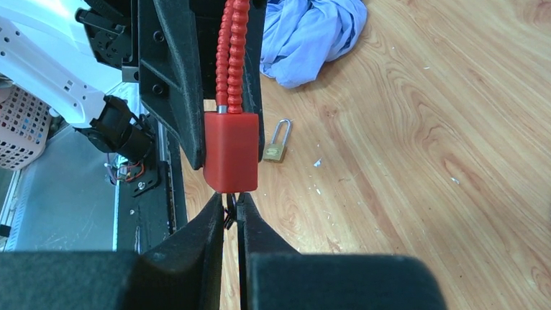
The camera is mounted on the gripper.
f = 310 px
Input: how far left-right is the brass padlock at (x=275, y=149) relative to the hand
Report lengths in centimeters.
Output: It's 4.9 centimeters to the right.
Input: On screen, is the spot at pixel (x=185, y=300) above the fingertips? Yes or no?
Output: No.
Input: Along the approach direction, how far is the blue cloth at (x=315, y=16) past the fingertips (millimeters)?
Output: That'd be 419 millimeters.
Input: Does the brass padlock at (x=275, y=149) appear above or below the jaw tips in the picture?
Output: The brass padlock at (x=275, y=149) appears above the jaw tips in the picture.
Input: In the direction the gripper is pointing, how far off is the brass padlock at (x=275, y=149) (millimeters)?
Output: I'd say 228 millimeters.
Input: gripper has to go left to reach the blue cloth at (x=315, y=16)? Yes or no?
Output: No
